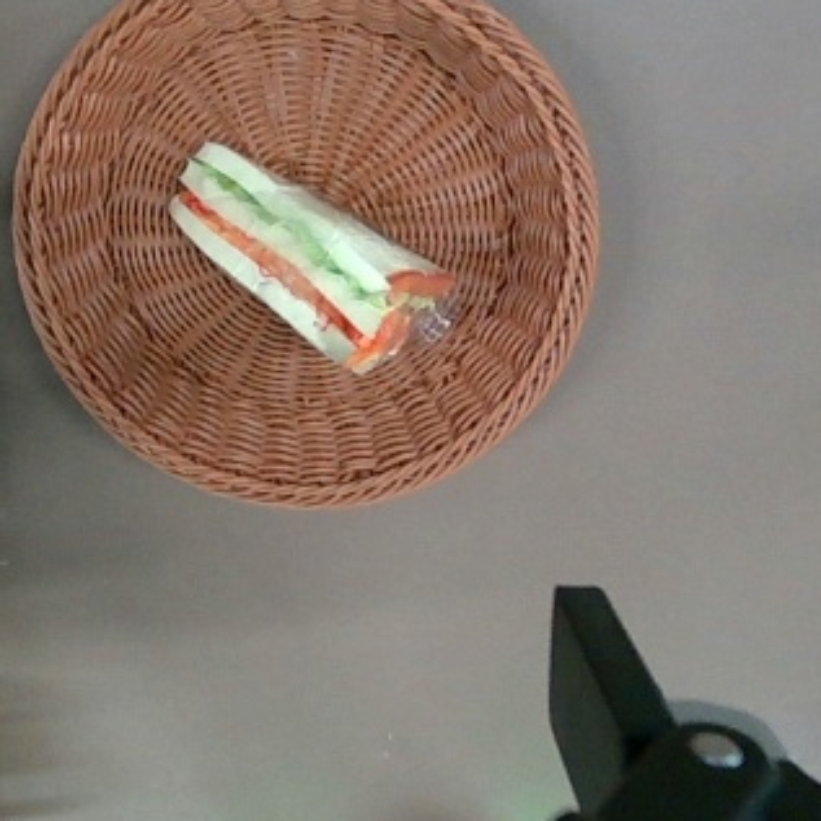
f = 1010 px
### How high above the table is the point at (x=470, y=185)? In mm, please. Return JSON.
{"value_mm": 16}

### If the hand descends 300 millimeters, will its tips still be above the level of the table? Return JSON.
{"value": true}

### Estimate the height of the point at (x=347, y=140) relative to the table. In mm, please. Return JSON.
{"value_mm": 18}

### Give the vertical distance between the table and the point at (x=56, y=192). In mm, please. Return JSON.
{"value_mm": 45}

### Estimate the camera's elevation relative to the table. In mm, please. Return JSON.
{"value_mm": 541}

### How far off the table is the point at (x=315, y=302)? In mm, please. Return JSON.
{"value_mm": 110}

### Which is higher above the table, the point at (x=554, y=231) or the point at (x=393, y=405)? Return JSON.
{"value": "point at (x=554, y=231)"}

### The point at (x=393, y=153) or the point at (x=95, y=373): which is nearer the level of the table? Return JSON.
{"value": "point at (x=393, y=153)"}

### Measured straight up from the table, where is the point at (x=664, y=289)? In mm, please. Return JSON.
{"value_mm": 0}

